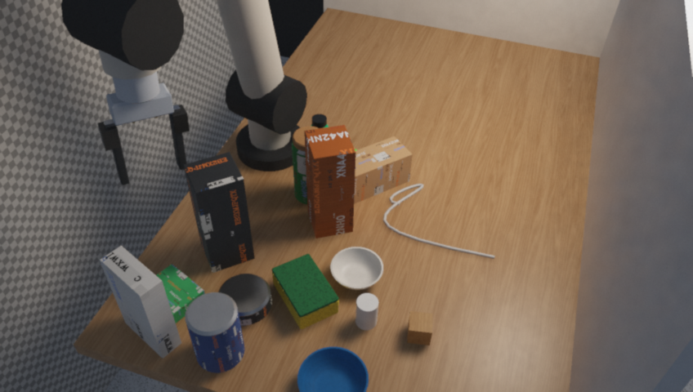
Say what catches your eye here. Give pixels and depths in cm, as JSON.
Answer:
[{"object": "box", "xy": [330, 180], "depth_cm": 103.1}, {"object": "sponge", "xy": [305, 291], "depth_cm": 99.2}, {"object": "can", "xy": [248, 296], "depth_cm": 98.9}]

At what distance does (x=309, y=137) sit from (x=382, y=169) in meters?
0.196

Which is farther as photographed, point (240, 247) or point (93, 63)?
point (93, 63)

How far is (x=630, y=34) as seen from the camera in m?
1.183

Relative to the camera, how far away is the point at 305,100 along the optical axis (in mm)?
1216

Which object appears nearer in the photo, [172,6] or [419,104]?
[172,6]

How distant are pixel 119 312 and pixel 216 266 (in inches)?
6.72

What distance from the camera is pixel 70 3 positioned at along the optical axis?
811mm

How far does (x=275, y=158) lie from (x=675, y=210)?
2.533ft

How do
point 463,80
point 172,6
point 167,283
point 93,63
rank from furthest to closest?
point 463,80 → point 93,63 → point 167,283 → point 172,6

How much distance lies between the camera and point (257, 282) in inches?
39.76

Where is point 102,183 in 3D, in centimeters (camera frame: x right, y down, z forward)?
(-56.2, -2.9, 142.4)

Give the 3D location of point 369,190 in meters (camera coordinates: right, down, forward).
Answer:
(0.045, -0.010, 1.188)

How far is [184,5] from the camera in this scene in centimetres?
157.1

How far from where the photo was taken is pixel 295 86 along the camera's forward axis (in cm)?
116.4

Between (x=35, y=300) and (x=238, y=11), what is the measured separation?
0.769 meters

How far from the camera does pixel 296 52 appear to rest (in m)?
1.570

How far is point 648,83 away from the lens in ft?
2.977
